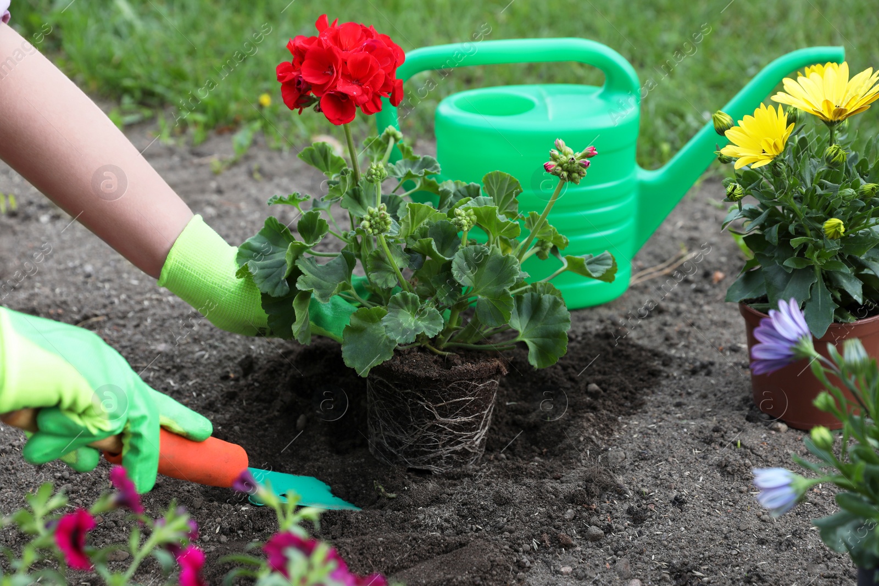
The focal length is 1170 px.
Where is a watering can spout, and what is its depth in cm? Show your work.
Position in the image: (705, 141)
Edge pixels: (633, 250), (840, 46)
Span in the image = sqrt((840 - 633)**2 + (250 - 46)**2) = 291 px
Physical span ~ 30.7 cm
Depth = focal length * physical span / span in the image = 1170 * 30.7 / 291 = 123.4 cm
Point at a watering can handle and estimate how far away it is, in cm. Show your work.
Position in the image: (518, 54)
Edge pixels: (396, 72), (623, 59)
Span in the image = sqrt((623 - 396)**2 + (72 - 59)**2) = 227 px
Physical span ~ 22.6 cm
Depth = focal length * physical span / span in the image = 1170 * 22.6 / 227 = 116.5 cm
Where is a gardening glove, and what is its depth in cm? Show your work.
Position in the image: (226, 291)
Edge pixels: (168, 257), (340, 336)
Span in the image = sqrt((340 - 168)**2 + (336 - 257)**2) = 189 px
Physical span ~ 17.3 cm
Depth = focal length * physical span / span in the image = 1170 * 17.3 / 189 = 107.1 cm
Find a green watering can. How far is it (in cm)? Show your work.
Position in the image: (580, 123)
Edge pixels: (380, 112), (707, 165)
Span in the image = sqrt((707 - 380)**2 + (165 - 112)**2) = 331 px
Physical span ~ 34.5 cm
Depth = focal length * physical span / span in the image = 1170 * 34.5 / 331 = 121.9 cm
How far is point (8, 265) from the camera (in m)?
1.392
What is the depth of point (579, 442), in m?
1.098
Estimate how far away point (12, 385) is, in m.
0.802
